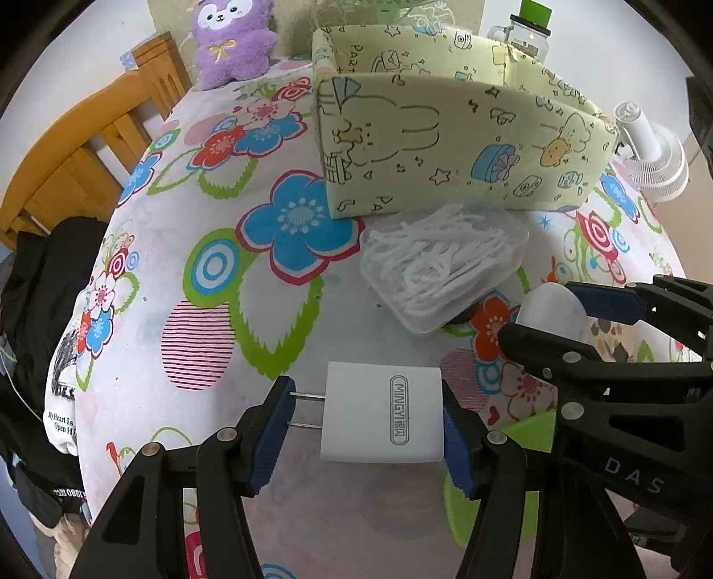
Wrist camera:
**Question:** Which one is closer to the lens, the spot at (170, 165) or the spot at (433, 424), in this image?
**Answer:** The spot at (433, 424)

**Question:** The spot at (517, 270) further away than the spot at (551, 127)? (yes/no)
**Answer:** Yes

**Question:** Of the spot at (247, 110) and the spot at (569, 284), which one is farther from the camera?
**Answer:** The spot at (247, 110)

